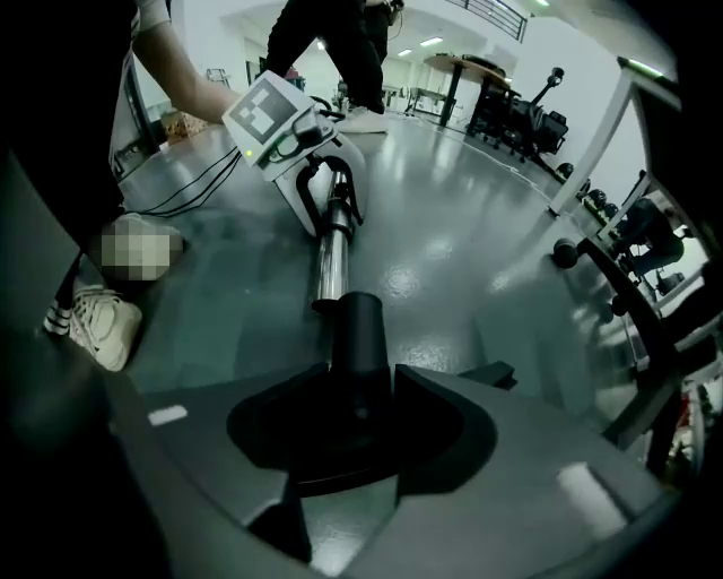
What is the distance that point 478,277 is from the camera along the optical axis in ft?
0.681

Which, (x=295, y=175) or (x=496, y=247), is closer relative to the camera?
(x=295, y=175)

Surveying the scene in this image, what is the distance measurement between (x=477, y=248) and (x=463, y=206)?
0.428ft

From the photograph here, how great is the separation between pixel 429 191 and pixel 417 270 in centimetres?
23.2

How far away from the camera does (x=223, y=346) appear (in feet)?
0.452

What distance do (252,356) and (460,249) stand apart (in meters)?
0.295

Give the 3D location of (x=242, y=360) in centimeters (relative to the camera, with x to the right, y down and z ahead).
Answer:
(-11.4, 7.2, 13.4)

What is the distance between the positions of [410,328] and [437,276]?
0.260ft

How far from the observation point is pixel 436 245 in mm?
234

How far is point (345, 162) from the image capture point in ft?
0.590

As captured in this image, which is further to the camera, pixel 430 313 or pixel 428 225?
pixel 428 225

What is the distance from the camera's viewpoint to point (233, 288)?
0.171m

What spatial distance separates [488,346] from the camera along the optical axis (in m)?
0.158

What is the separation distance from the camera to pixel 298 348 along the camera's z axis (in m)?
0.145

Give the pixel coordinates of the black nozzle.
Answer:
(359, 338)

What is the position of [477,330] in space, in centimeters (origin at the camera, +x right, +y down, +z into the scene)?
(12.7, 5.2, 16.7)

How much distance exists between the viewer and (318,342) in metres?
0.151

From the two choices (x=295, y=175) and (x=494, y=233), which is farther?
(x=494, y=233)
